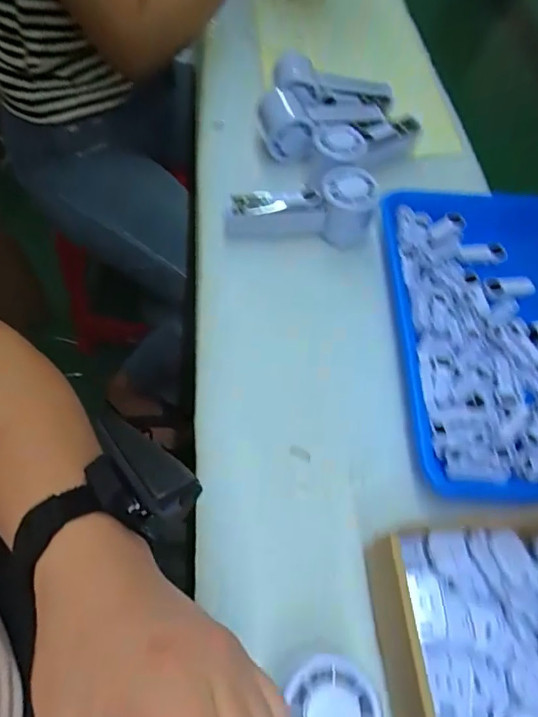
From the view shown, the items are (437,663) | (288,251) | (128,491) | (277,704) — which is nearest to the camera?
(277,704)

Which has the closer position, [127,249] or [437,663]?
[437,663]

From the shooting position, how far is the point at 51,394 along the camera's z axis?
332 millimetres

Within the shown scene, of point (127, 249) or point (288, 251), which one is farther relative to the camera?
point (127, 249)

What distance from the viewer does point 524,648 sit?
1.072 ft

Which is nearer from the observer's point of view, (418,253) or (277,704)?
(277,704)

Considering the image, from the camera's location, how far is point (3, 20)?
0.648m

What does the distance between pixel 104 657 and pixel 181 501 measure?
0.080 meters

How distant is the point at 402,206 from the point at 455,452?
0.893 feet

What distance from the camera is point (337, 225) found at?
501mm

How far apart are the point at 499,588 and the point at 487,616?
21mm

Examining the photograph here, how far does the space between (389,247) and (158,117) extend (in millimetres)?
516

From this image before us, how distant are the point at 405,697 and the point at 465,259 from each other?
1.306 feet

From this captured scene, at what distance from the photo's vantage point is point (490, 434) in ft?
1.335

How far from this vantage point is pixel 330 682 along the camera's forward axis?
279 mm

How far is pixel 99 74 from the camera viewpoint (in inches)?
26.87

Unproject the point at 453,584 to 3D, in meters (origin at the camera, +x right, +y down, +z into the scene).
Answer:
(0.124, 0.153, 0.331)

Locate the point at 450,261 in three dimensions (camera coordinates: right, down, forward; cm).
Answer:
(19.3, -10.3, 52.2)

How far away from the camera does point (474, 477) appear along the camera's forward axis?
0.390 m

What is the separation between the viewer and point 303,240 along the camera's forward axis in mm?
511

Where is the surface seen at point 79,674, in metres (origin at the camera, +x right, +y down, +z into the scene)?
(-0.075, 0.125, 0.195)

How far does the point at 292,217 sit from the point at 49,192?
1.575 feet

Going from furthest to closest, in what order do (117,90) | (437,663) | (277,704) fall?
(117,90), (437,663), (277,704)
